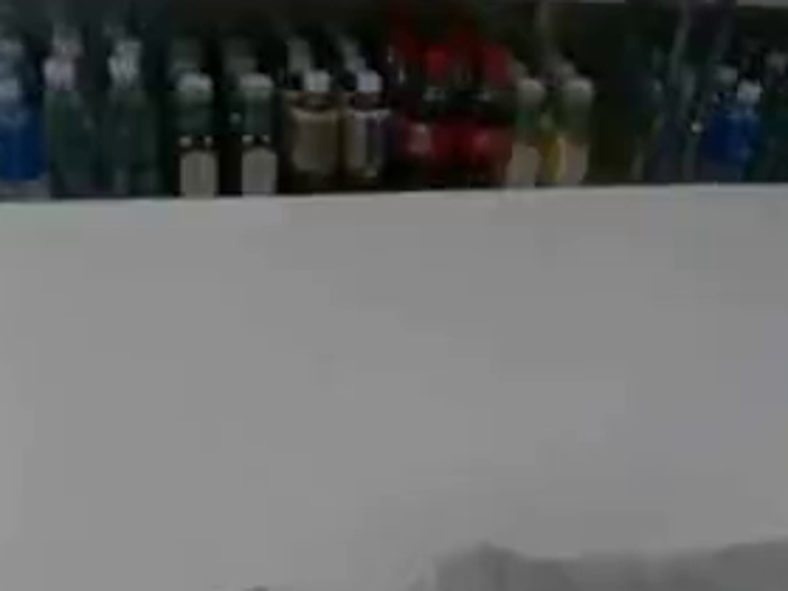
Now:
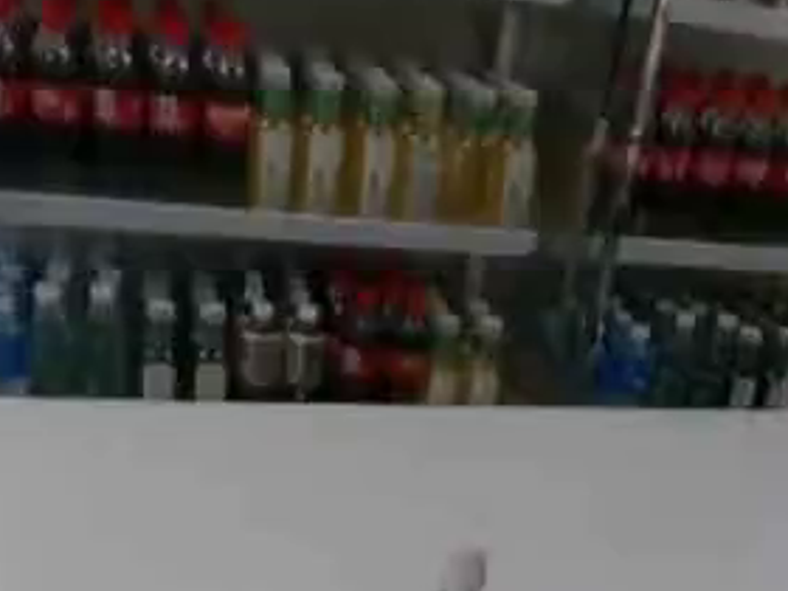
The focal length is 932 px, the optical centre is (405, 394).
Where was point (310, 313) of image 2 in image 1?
[371, 84]
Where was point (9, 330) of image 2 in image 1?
[18, 121]
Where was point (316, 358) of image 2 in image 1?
[379, 138]
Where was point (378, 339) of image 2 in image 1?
[450, 111]
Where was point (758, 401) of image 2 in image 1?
out of view
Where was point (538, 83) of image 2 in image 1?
out of view
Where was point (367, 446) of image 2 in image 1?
[587, 254]
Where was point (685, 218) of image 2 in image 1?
out of view
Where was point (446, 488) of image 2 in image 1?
[719, 312]
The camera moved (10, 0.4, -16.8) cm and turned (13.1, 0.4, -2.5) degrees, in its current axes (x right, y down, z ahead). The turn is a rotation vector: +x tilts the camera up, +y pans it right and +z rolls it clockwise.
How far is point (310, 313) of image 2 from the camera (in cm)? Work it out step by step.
Same point in image 1: (371, 84)
Lens distortion: small
With the camera's turn undone = (371, 84) rotated by (-13.1, -0.4, 2.5) degrees = (375, 306)
Parallax in x = 375 - 310 = 65 px
Pixels from centre = 375 - 405 = -30 px
Depth = (focal length · move right - pixels from centre · move ahead) / parallax = (932 · 10 - (-30) · (-16.8)) / 65 = (9320 - 504) / 65 = 8816 / 65 = 135.6 cm
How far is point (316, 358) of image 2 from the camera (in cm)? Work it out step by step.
Same point in image 1: (379, 138)
Lens distortion: small
With the camera's turn undone = (379, 138) rotated by (-13.1, -0.4, 2.5) degrees = (380, 356)
Parallax in x = 380 - 316 = 64 px
Pixels from centre = 380 - 405 = -25 px
Depth = (focal length · move right - pixels from centre · move ahead) / parallax = (932 · 10 - (-25) · (-16.8)) / 64 = (9320 - 420) / 64 = 8900 / 64 = 139.1 cm
